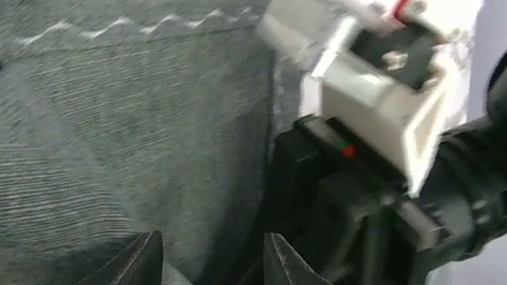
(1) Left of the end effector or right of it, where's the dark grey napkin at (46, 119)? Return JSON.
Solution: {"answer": "left"}
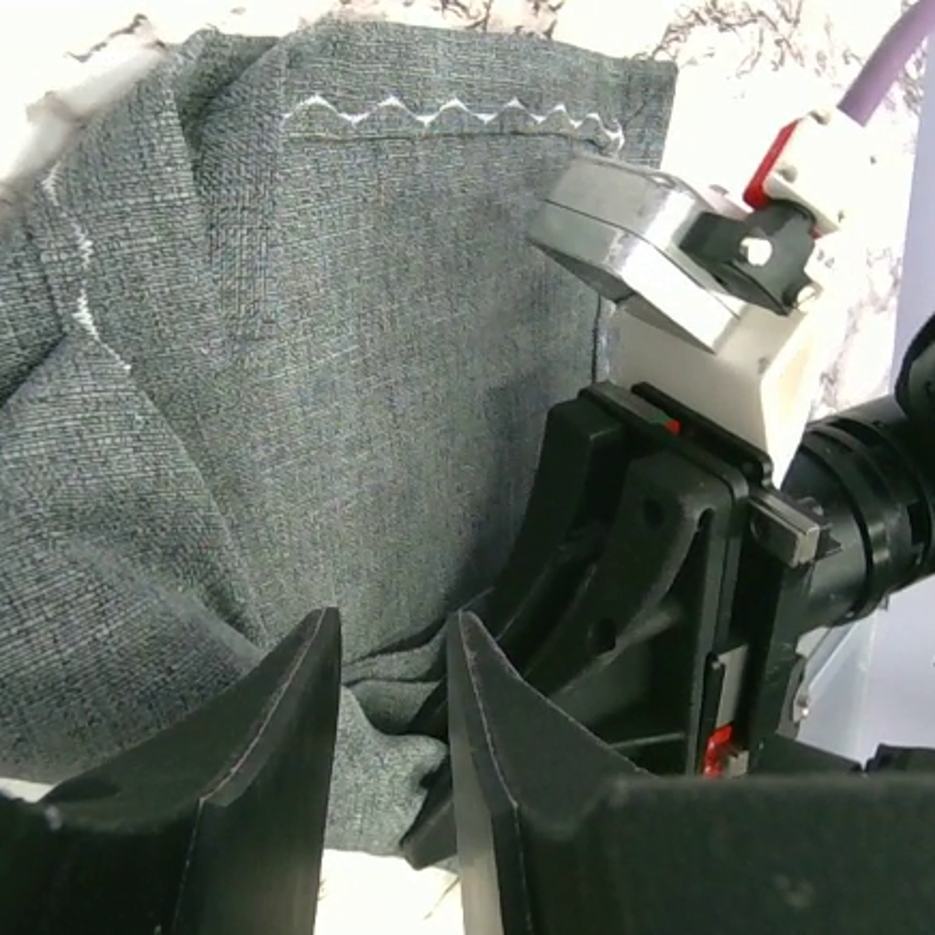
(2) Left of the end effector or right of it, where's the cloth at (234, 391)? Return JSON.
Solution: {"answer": "left"}
